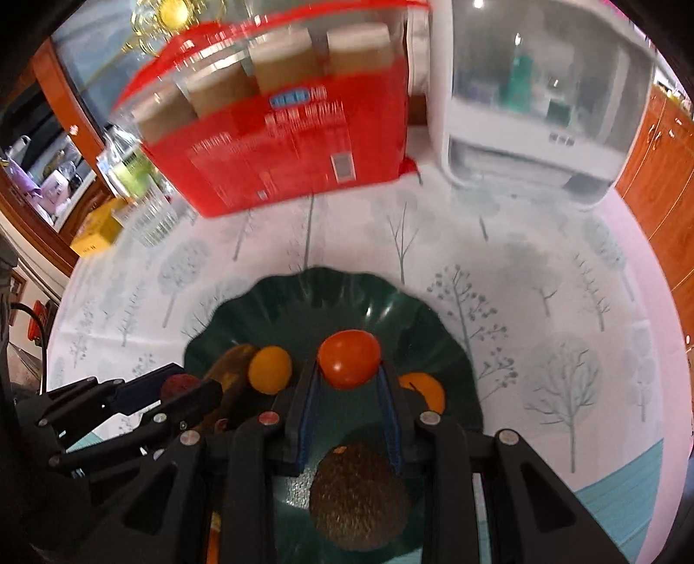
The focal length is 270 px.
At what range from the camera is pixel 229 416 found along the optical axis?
175mm

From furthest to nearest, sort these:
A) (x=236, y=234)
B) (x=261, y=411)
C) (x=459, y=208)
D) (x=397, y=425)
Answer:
(x=236, y=234) → (x=459, y=208) → (x=261, y=411) → (x=397, y=425)

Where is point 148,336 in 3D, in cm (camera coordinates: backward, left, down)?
(-24.3, 23.2, 4.4)

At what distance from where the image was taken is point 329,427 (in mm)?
174

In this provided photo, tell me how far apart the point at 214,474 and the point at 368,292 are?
16.4 cm

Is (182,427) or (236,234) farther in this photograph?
(236,234)

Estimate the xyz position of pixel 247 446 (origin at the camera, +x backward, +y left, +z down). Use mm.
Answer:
(-64, 29, 42)

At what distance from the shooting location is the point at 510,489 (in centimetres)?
4.5

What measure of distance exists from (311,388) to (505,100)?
35.7 centimetres

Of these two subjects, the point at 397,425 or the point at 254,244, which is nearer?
the point at 397,425

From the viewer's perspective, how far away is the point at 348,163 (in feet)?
0.84

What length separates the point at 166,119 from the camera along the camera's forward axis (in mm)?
165

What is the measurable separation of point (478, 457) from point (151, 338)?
32.1 centimetres

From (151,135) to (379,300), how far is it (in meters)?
0.28

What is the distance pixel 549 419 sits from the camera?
15.1cm

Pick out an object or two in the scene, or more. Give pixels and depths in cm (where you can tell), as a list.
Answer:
- red fruit (179, 384)
- red-orange tomato (349, 358): 11.0 cm
- dark green scalloped plate (330, 300): 21.1 cm
- brown rough-skinned fruit (358, 495): 10.9 cm

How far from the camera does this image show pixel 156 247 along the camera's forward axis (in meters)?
0.32

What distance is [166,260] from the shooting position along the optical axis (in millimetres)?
295
